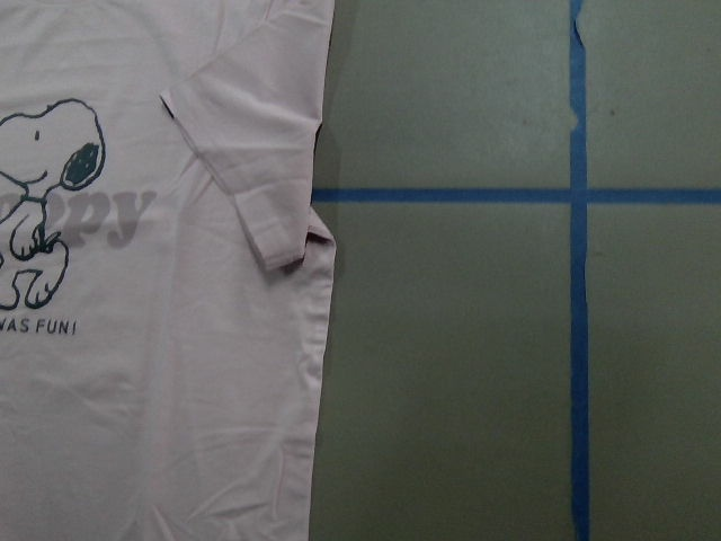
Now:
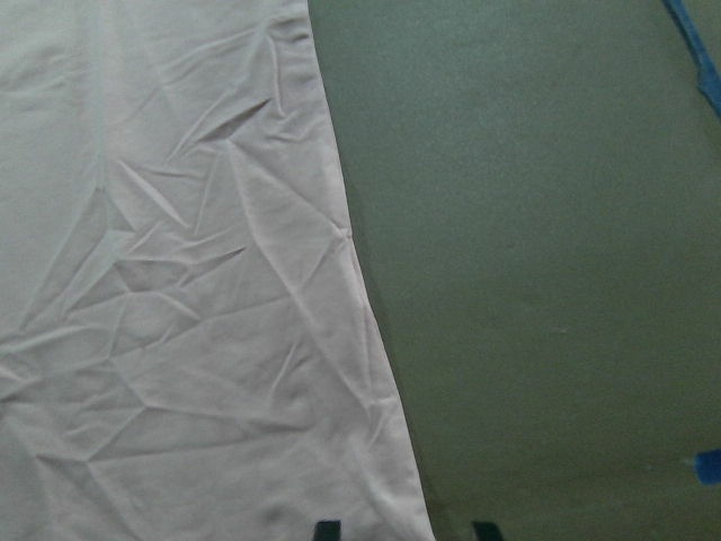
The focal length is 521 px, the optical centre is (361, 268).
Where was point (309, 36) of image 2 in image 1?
[310, 456]
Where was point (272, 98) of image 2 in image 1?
[270, 502]
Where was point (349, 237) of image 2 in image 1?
out of view
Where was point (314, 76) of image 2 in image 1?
[305, 496]
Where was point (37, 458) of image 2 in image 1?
out of view
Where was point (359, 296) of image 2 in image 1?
out of view
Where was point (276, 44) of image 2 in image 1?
[284, 456]
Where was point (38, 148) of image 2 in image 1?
[100, 463]
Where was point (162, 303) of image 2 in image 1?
out of view
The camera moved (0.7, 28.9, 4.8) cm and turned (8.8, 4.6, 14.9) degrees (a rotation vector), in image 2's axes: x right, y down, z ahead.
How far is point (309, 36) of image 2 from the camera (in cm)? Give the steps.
In image 1: (310, 456)
Lens distortion: small
Corrected for the turn = (310, 456) rotated by (-8.8, -4.6, -14.9) degrees = (328, 567)
Shift in y = 567 - 36 = 531 px
Pixels from centre = 567 - 268 = 299 px
Depth = (focal length × move down - pixels from centre × move ahead) / shift = (521 × 28.9 - 299 × 4.8) / 531 = (15056.9 - 1435.2) / 531 = 13621.7 / 531 = 25.7 cm
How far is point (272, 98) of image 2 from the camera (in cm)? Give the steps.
In image 1: (270, 502)
Lens distortion: small
Corrected for the turn = (270, 502) rotated by (-8.8, -4.6, -14.9) degrees = (298, 633)
Shift in y = 633 - 98 = 535 px
Pixels from centre = 633 - 268 = 365 px
Depth = (focal length × move down - pixels from centre × move ahead) / shift = (521 × 28.9 - 365 × 4.8) / 535 = (15056.9 - 1752) / 535 = 13304.9 / 535 = 24.9 cm
